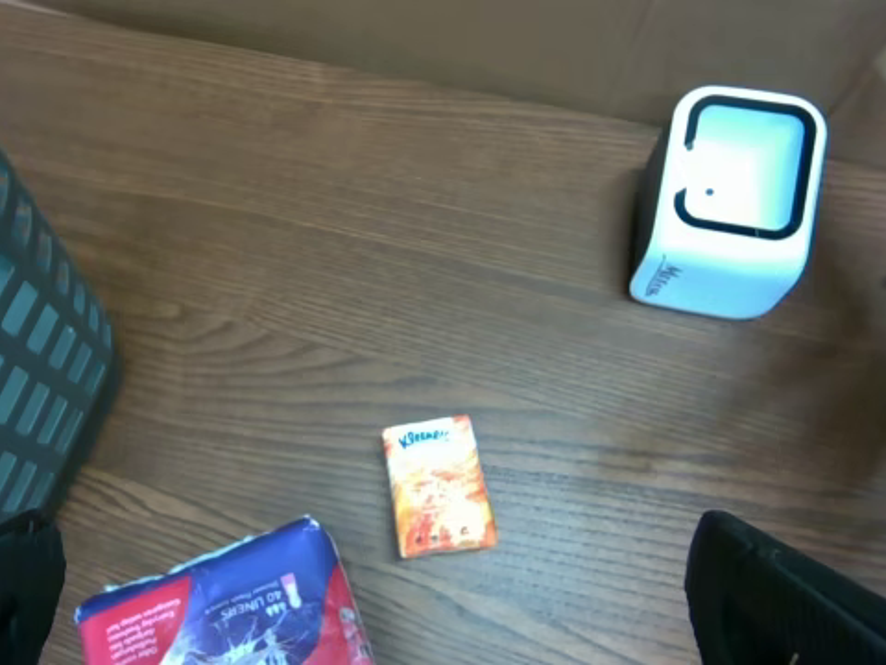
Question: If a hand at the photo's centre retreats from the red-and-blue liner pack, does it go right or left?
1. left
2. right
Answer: 2

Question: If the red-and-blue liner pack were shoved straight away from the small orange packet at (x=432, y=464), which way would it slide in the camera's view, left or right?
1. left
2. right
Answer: 1

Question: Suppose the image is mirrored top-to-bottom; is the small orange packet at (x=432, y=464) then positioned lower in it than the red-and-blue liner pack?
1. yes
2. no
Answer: 1

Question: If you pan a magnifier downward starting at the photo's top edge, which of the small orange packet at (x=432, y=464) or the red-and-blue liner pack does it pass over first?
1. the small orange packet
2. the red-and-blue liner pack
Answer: 1

